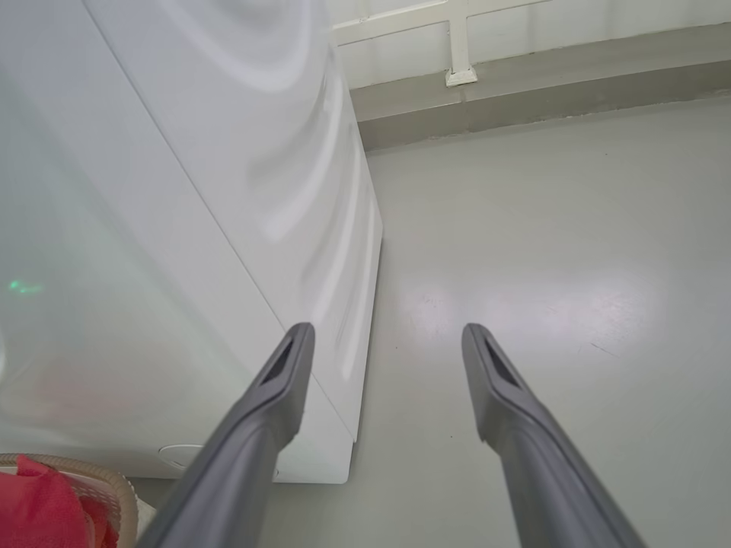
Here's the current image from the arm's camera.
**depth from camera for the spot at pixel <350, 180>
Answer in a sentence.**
Measured from the camera, the spot at pixel <350, 180> is 0.476 meters away.

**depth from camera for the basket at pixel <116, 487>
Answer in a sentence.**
Measured from the camera, the basket at pixel <116, 487> is 0.301 meters away.

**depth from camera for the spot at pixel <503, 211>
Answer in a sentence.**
Measured from the camera, the spot at pixel <503, 211> is 0.658 meters away.

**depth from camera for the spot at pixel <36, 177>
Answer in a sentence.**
Measured from the camera, the spot at pixel <36, 177> is 0.128 meters away.

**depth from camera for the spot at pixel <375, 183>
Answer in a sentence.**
Measured from the camera, the spot at pixel <375, 183> is 0.800 meters away.

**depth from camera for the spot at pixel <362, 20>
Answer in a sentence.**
Measured from the camera, the spot at pixel <362, 20> is 0.796 meters away.

